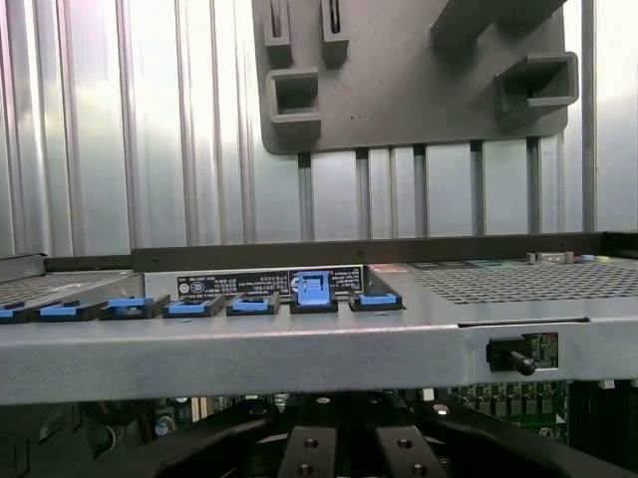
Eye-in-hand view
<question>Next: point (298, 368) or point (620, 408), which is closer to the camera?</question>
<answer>Point (298, 368).</answer>
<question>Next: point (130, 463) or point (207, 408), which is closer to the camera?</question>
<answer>Point (130, 463).</answer>
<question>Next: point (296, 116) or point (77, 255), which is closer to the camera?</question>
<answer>Point (296, 116).</answer>
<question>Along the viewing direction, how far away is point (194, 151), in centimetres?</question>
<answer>26.5 cm.</answer>
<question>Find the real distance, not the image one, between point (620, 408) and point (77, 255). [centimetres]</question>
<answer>37.8 cm.</answer>
